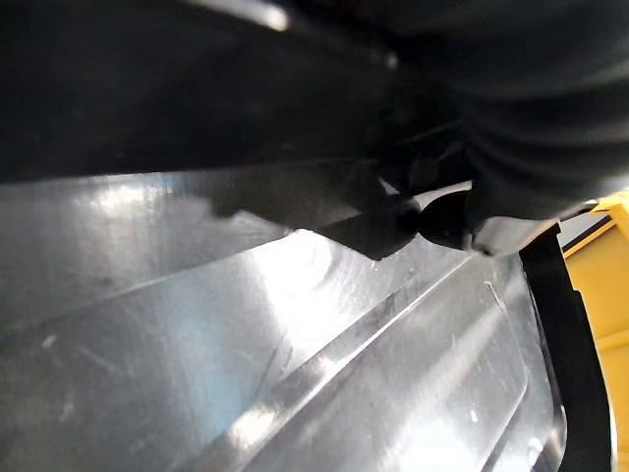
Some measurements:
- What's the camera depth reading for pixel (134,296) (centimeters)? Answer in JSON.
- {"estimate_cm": 6.0}
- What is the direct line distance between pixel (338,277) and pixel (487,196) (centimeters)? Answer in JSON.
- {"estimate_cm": 4.6}
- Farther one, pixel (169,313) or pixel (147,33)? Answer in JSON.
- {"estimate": "pixel (169,313)"}
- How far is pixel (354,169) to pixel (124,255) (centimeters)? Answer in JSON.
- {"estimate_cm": 7.1}
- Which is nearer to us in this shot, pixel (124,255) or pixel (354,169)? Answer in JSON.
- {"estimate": "pixel (124,255)"}
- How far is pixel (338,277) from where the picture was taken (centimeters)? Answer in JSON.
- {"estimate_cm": 9.2}
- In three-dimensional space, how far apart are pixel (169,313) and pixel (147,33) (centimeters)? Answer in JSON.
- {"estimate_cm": 4.9}
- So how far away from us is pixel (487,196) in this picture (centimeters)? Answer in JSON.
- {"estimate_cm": 7.3}
